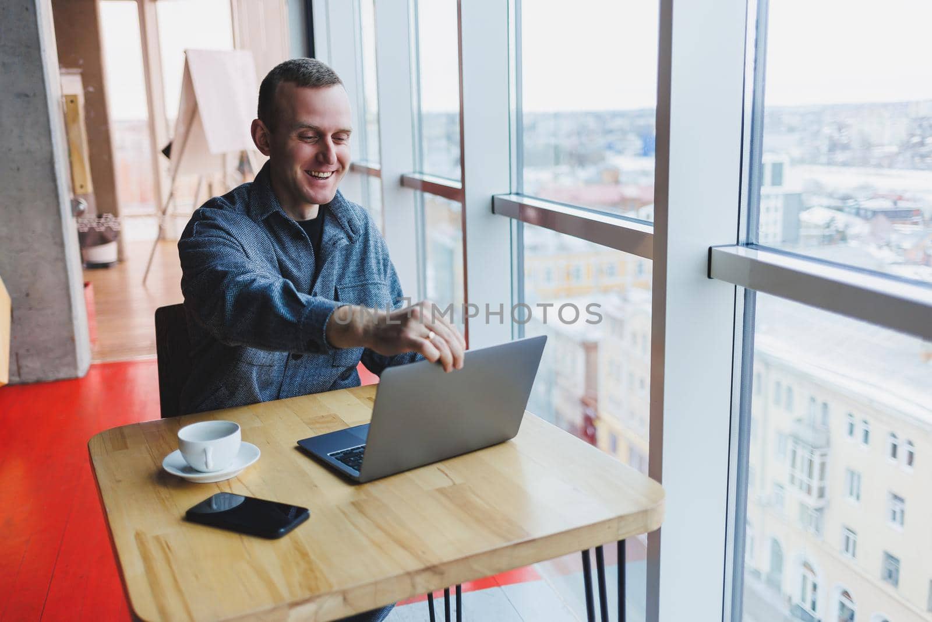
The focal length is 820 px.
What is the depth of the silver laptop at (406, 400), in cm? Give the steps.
Edges: (298, 447), (535, 377)
Physical size across the line of sight ≈ 36.6 cm
Size in the image = √((535 - 298)² + (447 - 377)²) = 247 px
Depth = focal length × physical size / size in the image = 820 × 36.6 / 247 = 121.5 cm
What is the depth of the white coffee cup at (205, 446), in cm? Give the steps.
Edges: (178, 444), (241, 444)
Physical size across the line of sight ≈ 9.4 cm
Size in the image = 241 - 178 = 63 px
Depth = focal length × physical size / size in the image = 820 × 9.4 / 63 = 122.3 cm
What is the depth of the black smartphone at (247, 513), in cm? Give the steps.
Edges: (193, 506), (298, 526)
Physical size across the line of sight ≈ 14.3 cm
Size in the image = √((298 - 193)² + (526 - 506)²) = 107 px
Depth = focal length × physical size / size in the image = 820 × 14.3 / 107 = 109.6 cm
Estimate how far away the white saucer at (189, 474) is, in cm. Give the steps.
Edges: (161, 466), (260, 455)
Physical size across the line of sight ≈ 15.1 cm
Size in the image = √((260 - 161)² + (466 - 455)²) = 100 px
Depth = focal length × physical size / size in the image = 820 × 15.1 / 100 = 123.8 cm
